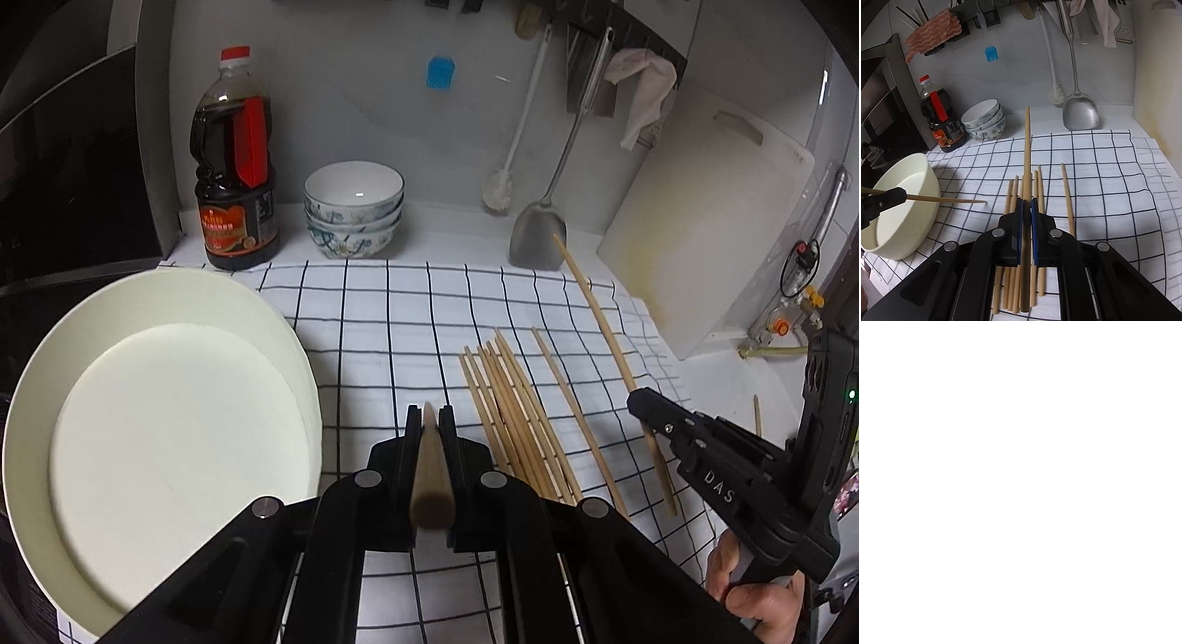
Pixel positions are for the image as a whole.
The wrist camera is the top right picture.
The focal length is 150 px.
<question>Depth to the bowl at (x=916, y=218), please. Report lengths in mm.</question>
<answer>199 mm</answer>
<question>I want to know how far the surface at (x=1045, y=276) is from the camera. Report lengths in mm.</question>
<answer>151 mm</answer>
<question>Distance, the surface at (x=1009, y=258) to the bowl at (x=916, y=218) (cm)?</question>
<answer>23 cm</answer>
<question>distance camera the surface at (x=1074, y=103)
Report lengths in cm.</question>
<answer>33 cm</answer>
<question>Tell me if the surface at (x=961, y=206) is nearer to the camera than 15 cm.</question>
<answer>no</answer>
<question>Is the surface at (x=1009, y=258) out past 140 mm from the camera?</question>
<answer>no</answer>
